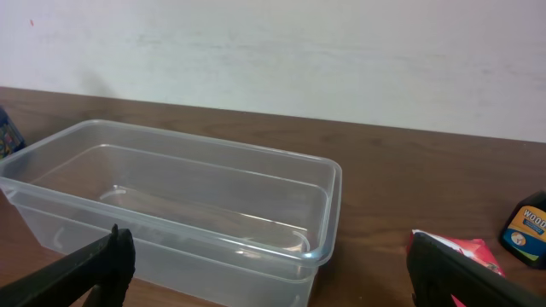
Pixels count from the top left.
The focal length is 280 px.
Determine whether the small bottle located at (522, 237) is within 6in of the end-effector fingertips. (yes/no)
No.
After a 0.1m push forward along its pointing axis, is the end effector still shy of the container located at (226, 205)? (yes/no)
Yes.
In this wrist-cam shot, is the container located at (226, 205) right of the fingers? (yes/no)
No.
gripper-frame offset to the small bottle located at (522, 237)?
Right: 10.6in / down: 5.3in / forward: 6.3in.
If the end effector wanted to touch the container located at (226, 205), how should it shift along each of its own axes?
Left: 2.2in / down: 5.2in / forward: 8.5in.
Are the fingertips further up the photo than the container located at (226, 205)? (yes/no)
No.
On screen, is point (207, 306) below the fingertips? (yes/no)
Yes.
